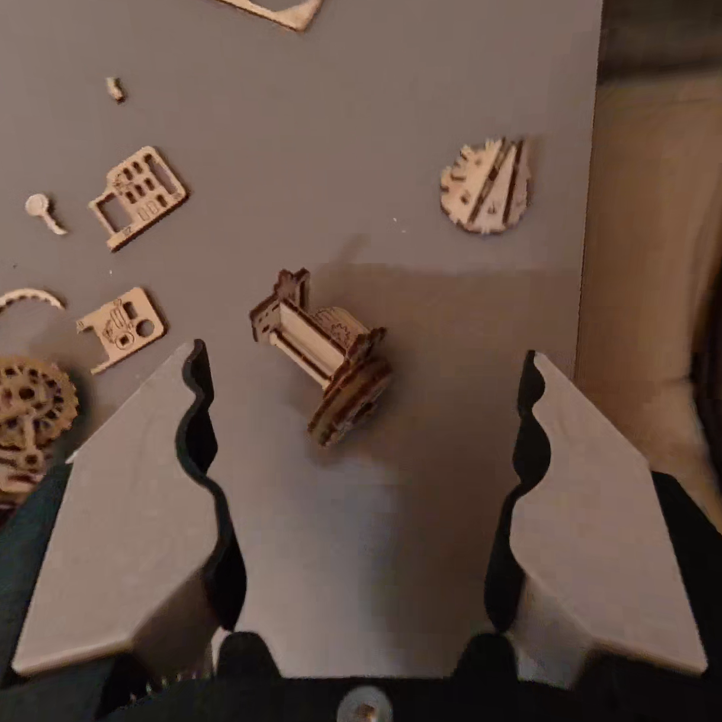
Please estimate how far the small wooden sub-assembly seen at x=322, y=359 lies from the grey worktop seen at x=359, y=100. 11.5 centimeters
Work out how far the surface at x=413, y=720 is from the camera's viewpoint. 4.7 centimeters
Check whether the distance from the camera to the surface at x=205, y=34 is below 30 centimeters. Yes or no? yes
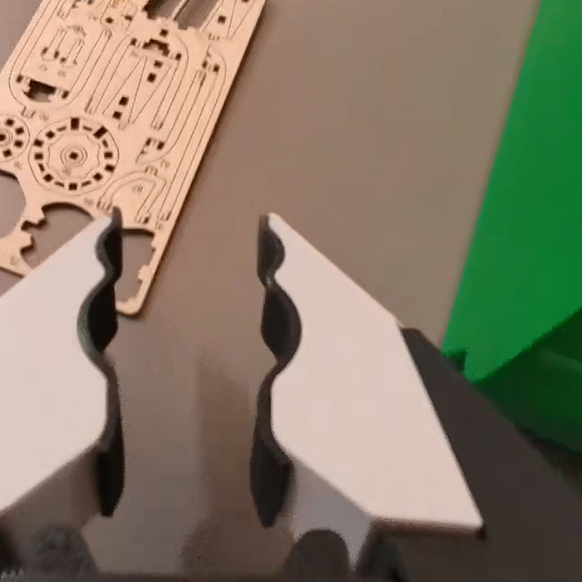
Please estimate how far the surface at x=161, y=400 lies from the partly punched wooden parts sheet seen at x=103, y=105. 11.9 centimeters
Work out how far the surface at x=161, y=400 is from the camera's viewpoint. 17.3 centimeters
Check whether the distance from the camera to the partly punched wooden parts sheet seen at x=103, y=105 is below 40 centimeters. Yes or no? yes
